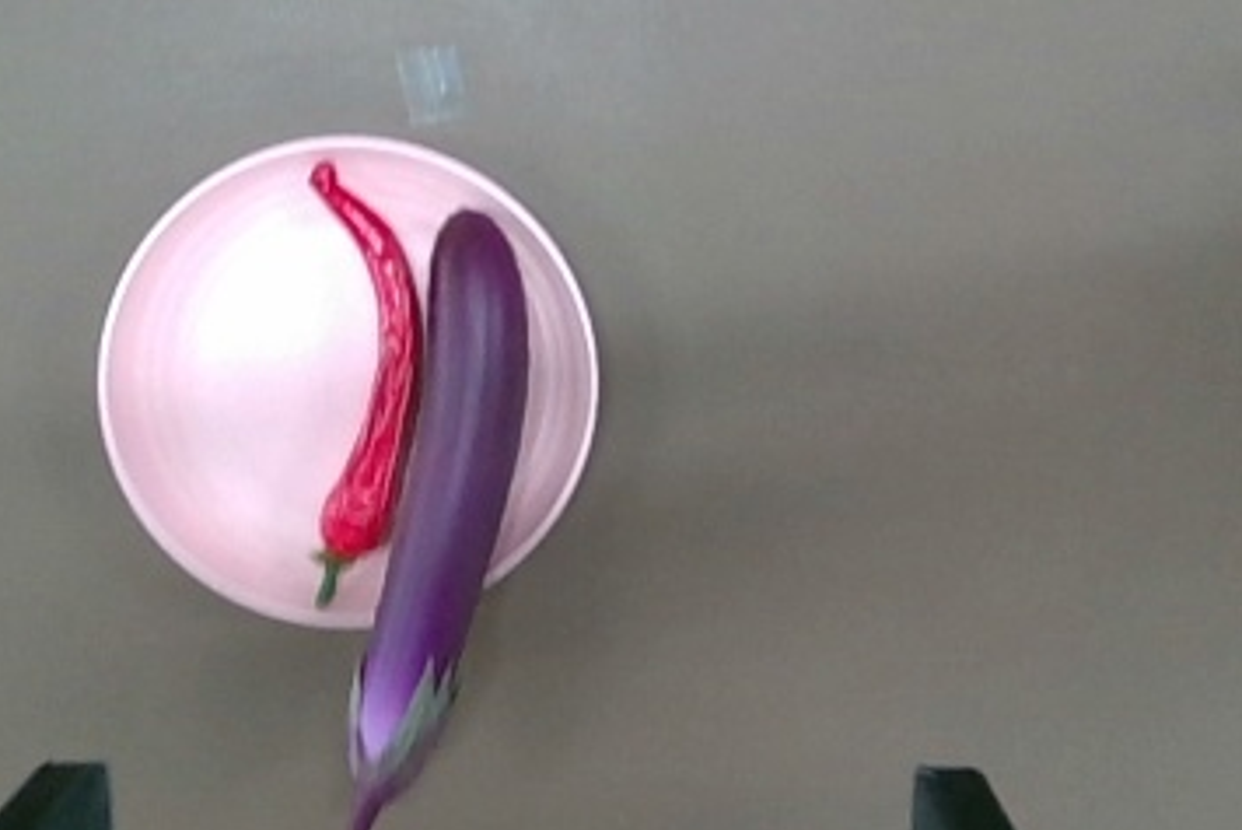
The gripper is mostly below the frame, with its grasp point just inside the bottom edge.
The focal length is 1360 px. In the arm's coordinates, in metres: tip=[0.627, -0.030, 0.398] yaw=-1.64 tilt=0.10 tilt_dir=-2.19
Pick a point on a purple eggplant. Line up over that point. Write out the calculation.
Purple eggplant: pixel (477, 306)
Spot straight below the gripper: (495, 319)
Gap right in the image ≈ -0.006 m
Gap up in the image ≈ 0.006 m
Image right, in the arm's axes = (cos(yaw), sin(yaw)) = (cos(-1.64), sin(-1.64)) = (-0.069, -0.998)
Image up, in the arm's axes = (-sin(yaw), cos(yaw)) = (0.998, -0.069)
Move = gap right × image right + gap up × image up = -0.006 × (-0.069, -0.998) + 0.006 × (0.998, -0.069) = (0.006, 0.006) m
Target = tip + move = (0.627, -0.030) + (0.006, 0.006) = (0.633, -0.024) m
Distance to move = √(0.006² + 0.006²) = 0.008 m
Lined up already (within 0.02 m)? 0.008 < 0.02, so yes
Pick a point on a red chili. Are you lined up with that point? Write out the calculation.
Red chili: pixel (362, 506)
Spot straight below the gripper: (495, 319)
Gap right in the image ≈ -0.056 m
Gap up in the image ≈ -0.077 m
Image right, in the arm's axes = (cos(yaw), sin(yaw)) = (cos(-1.64), sin(-1.64)) = (-0.069, -0.998)
Image up, in the arm's axes = (-sin(yaw), cos(yaw)) = (0.998, -0.069)
Move = gap right × image right + gap up × image up = -0.056 × (-0.069, -0.998) + (-0.077) × (0.998, -0.069) = (-0.073, 0.061) m
Target = tip + move = (0.627, -0.030) + (-0.073, 0.061) = (0.554, 0.031) m
Distance to move = √((-0.073)² + 0.061²) = 0.095 m
Lined up (within 0.02 m)? 0.095 ≥ 0.02, so no
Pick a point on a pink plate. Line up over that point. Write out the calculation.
Pink plate: pixel (246, 330)
Spot straight below the gripper: (495, 319)
Gap right in the image ≈ -0.102 m
Gap up in the image ≈ -0.008 m
Image right, in the arm's axes = (cos(yaw), sin(yaw)) = (cos(-1.64), sin(-1.64)) = (-0.069, -0.998)
Image up, in the arm's axes = (-sin(yaw), cos(yaw)) = (0.998, -0.069)
Move = gap right × image right + gap up × image up = -0.102 × (-0.069, -0.998) + (-0.008) × (0.998, -0.069) = (-0.001, 0.102) m
Target = tip + move = (0.627, -0.030) + (-0.001, 0.102) = (0.626, 0.072) m
Distance to move = √((-0.001)² + 0.102²) = 0.102 m
Lined up already (within 0.02 m)? 0.102 ≥ 0.02, so no
